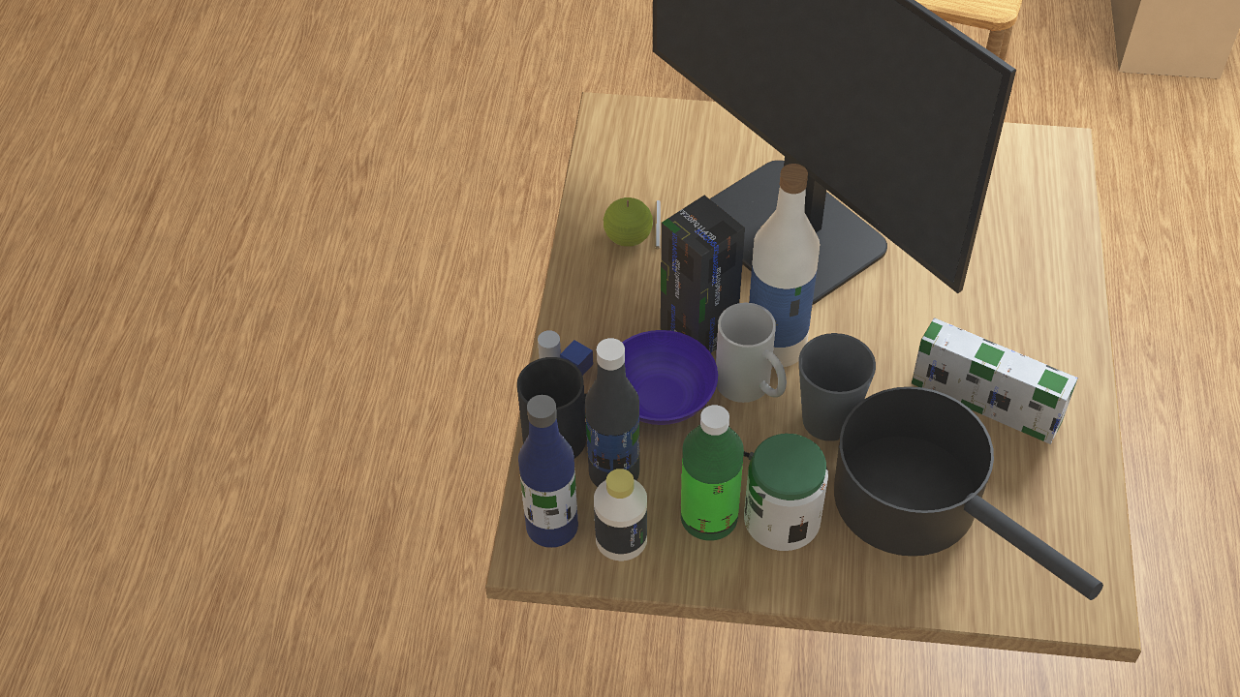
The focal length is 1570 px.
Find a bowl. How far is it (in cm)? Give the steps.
Position in the image: (669, 375)
Edge pixels: (659, 330), (685, 418)
Apparent span = sqrt((685 - 659)**2 + (418 - 330)**2) = 92 px
Real span ~ 11.5 cm
Depth = focal length * real span / apparent span = 1570 * 11.5 / 92 = 196.2 cm
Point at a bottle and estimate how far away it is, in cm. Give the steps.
Position in the image: (787, 266)
Edge pixels: (753, 261), (816, 267)
Apparent span = sqrt((816 - 753)**2 + (267 - 261)**2) = 63 px
Real span ~ 7.3 cm
Depth = focal length * real span / apparent span = 1570 * 7.3 / 63 = 181.9 cm
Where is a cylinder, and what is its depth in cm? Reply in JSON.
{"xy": [548, 345], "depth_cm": 191.6}
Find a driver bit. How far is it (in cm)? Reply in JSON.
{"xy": [658, 225], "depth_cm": 207.6}
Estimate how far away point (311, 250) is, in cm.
325.7
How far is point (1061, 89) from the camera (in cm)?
352.6
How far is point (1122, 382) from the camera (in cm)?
301.7
